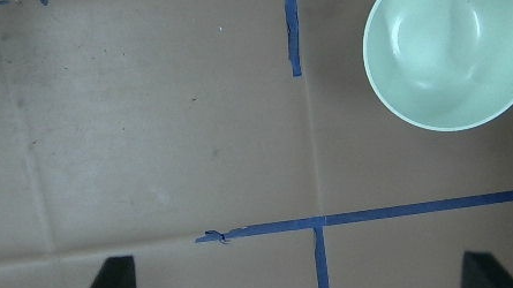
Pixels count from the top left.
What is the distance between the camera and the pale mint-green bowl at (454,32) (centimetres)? 45.1 cm
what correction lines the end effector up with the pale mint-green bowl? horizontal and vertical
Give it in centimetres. right by 15.5 cm, up by 6.5 cm
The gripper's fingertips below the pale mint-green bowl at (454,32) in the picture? yes
